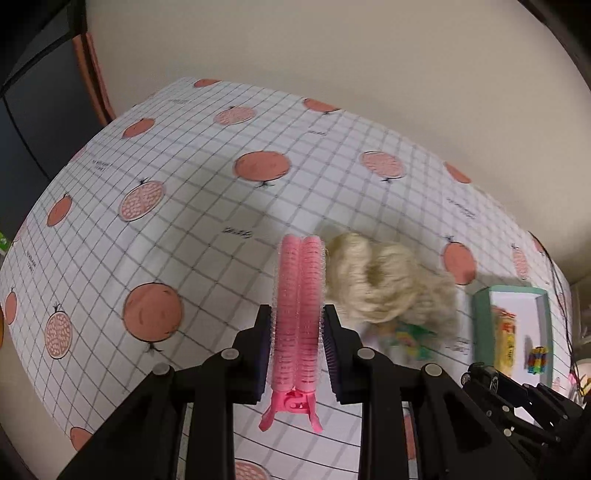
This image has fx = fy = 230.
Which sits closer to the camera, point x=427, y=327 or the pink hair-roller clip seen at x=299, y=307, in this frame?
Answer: pink hair-roller clip seen at x=299, y=307
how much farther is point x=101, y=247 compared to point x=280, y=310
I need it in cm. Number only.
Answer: 10.1
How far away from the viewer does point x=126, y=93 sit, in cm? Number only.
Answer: 59.6
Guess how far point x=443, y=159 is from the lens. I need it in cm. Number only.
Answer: 33.2
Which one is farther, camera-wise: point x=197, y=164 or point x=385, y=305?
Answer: point x=197, y=164
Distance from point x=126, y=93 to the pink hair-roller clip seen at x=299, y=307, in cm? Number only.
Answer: 108.2
